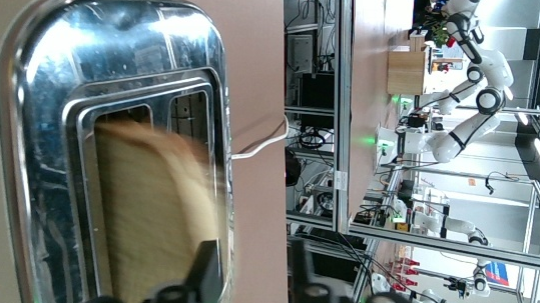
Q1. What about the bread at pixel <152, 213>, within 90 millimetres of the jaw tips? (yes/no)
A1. Yes

